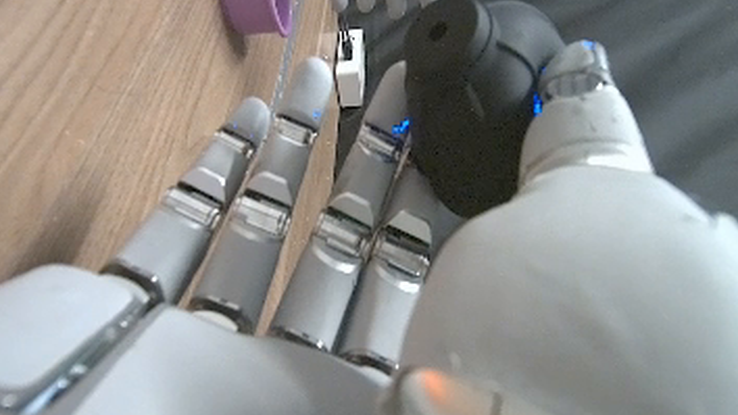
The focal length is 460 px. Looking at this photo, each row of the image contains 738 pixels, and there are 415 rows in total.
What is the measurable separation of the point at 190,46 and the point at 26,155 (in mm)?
152

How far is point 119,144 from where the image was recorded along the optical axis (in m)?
0.208

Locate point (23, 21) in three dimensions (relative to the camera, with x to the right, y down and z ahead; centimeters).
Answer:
(-12.3, -6.1, 15.8)

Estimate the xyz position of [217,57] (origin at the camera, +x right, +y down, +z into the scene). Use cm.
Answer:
(-10.9, -9.9, 32.9)

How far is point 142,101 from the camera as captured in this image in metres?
0.230

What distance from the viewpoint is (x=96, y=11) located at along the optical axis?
0.199 metres

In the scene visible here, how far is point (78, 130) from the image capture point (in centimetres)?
18.1

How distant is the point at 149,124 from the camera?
0.233 meters

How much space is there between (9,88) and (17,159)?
2.2 cm

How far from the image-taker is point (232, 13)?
34.3 cm

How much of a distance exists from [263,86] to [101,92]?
241 millimetres

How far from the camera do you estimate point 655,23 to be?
3.054 feet

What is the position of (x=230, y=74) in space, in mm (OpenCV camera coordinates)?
(-106, -93, 349)

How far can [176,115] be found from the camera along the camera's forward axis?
26.3 centimetres

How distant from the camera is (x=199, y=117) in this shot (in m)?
0.291
